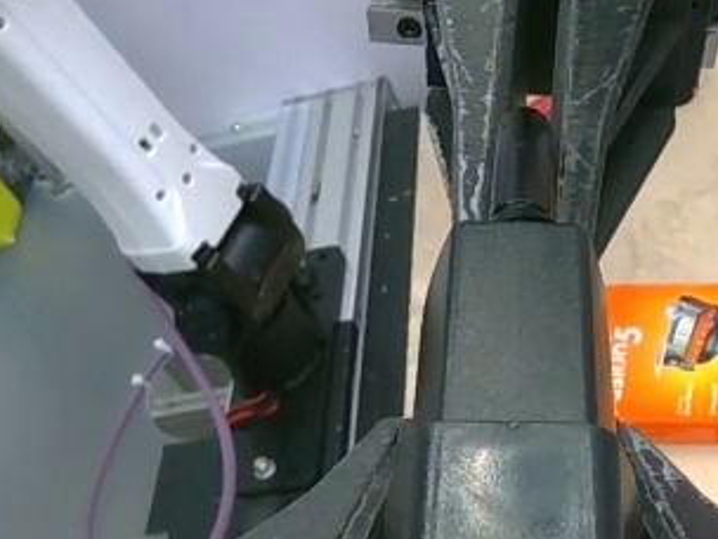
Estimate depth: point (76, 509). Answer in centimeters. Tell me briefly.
It's 64.7 centimetres away.
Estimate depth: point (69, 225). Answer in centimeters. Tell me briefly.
It's 86.4 centimetres away.
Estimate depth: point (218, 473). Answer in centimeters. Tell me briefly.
It's 61.8 centimetres away.
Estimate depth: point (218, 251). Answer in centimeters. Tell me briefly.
It's 54.1 centimetres away.
